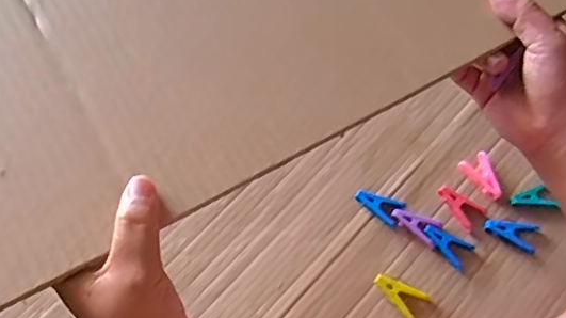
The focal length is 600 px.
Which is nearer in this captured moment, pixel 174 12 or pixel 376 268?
pixel 174 12

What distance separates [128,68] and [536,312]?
0.47 meters

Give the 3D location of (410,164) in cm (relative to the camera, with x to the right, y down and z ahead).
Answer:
(14.0, 0.6, 66.4)

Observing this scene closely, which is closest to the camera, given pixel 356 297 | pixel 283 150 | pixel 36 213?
pixel 36 213

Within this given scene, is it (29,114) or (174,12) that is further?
(174,12)

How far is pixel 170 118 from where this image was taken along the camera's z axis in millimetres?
370

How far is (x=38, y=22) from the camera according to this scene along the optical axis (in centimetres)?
37.9

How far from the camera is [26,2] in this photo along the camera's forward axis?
38.3 cm

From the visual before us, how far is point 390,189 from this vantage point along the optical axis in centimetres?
65.8

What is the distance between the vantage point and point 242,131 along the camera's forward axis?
37.3 centimetres

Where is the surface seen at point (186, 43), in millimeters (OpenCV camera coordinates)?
(-63, -75, 390)

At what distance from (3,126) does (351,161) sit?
39.7cm

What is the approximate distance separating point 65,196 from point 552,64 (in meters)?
0.32

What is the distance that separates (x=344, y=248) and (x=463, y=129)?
0.608ft

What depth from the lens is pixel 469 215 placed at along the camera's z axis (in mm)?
640

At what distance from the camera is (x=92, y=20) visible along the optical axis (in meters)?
0.39

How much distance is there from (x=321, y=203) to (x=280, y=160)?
0.940ft

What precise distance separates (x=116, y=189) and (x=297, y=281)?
0.31 m

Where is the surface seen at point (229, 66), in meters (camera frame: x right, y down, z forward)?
(-0.034, -0.059, 0.386)

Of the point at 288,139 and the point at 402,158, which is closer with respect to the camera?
the point at 288,139

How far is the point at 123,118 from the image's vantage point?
1.198ft

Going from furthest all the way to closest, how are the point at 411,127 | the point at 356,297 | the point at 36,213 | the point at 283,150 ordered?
the point at 411,127
the point at 356,297
the point at 283,150
the point at 36,213

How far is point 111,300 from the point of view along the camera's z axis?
1.043 ft
